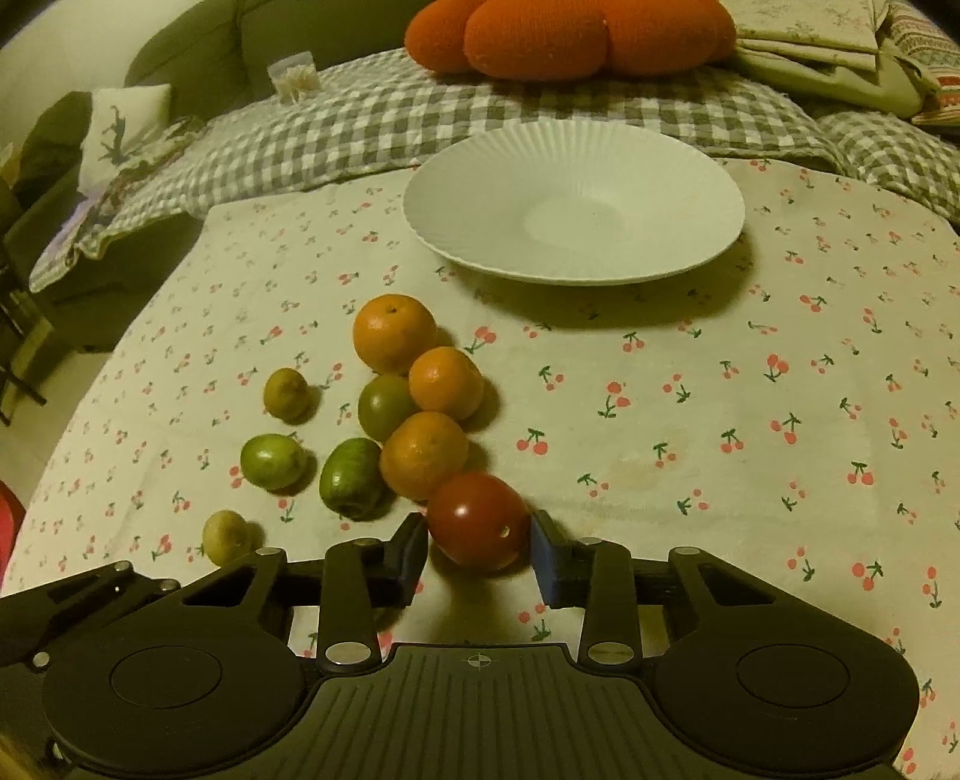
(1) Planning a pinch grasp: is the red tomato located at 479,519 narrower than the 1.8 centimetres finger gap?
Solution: no
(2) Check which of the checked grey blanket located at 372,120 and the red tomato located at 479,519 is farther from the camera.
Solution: The checked grey blanket, I'd say.
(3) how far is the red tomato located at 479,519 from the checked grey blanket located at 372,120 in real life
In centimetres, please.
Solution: approx 40.1 centimetres
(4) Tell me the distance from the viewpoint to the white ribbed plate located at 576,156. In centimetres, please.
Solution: Maybe 28.5 centimetres.
